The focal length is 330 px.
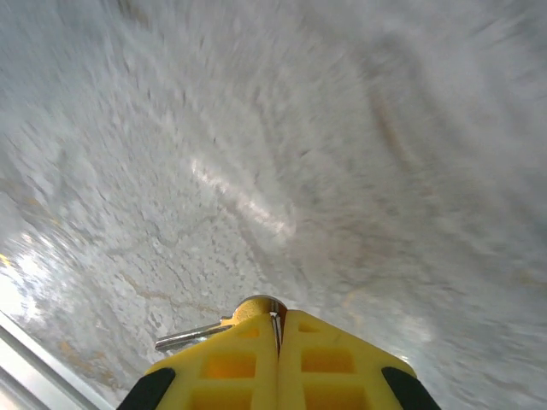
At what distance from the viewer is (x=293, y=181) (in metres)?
0.107

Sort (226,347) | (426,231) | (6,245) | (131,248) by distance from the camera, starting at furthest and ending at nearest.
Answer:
(6,245) > (131,248) > (426,231) > (226,347)

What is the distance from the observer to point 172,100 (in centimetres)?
11.3

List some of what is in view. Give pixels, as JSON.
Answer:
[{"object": "key", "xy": [205, 333]}]

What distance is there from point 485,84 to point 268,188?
67 mm

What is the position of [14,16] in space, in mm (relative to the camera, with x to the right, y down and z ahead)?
(-97, -70, 123)

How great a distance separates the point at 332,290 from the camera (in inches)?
4.45

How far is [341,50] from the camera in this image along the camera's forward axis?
9.3 centimetres

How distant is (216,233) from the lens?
0.121 meters

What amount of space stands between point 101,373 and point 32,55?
144 millimetres

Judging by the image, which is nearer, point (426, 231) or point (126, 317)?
point (426, 231)

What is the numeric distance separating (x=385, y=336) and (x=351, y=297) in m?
0.017

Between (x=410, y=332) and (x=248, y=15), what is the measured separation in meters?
0.111

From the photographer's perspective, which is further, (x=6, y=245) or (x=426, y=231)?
(x=6, y=245)

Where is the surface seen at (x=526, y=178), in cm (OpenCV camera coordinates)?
(6.7, -0.7, 8.7)

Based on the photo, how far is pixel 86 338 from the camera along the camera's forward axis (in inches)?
6.25

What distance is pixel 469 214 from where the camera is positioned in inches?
3.70

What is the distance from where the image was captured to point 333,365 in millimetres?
72
